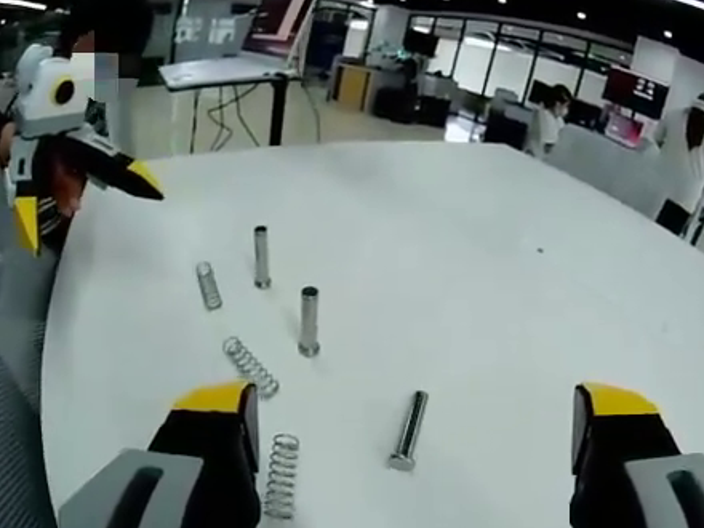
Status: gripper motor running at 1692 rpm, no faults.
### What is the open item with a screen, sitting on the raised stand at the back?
A laptop

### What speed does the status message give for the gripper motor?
The gripper motor is running at 1692 rpm.

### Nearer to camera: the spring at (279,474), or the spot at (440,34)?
The spring at (279,474) is closer.

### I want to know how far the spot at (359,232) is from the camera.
The camera is 41 centimeters from the spot at (359,232).

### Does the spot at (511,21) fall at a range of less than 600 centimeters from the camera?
yes

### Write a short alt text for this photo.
Small metal parts lie on a white tabletop in front of a gripper, with an office in the background.

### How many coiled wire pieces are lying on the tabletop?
Three

